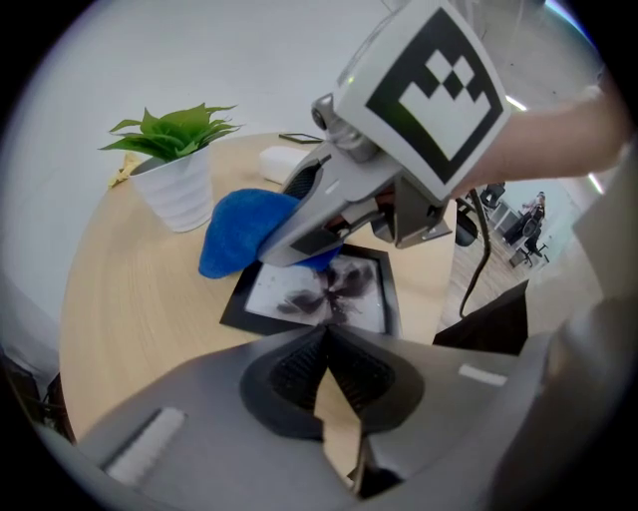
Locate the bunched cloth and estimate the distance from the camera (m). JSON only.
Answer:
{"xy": [242, 230], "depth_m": 0.119}

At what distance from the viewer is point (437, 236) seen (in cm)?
13.5

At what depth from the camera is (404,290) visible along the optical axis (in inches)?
6.23

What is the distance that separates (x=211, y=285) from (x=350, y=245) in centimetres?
16.0

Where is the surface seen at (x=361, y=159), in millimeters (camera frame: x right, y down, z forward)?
(24, -58, 80)

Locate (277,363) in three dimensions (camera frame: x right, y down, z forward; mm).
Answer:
(-15, 37, 44)

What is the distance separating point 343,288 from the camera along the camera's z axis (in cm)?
14.3

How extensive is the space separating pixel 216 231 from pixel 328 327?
11.9cm

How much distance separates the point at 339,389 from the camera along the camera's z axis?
9.3cm

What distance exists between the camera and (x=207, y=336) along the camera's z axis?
100 mm

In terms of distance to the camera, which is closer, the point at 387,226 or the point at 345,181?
the point at 345,181

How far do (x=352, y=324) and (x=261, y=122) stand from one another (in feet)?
3.37

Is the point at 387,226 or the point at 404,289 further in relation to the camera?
the point at 404,289

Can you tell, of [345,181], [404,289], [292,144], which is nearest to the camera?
[345,181]

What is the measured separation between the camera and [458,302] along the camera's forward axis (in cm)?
93.0

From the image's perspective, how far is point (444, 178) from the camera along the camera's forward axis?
65 mm

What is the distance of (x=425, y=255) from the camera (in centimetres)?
20.5

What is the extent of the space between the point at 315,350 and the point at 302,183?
0.14 metres
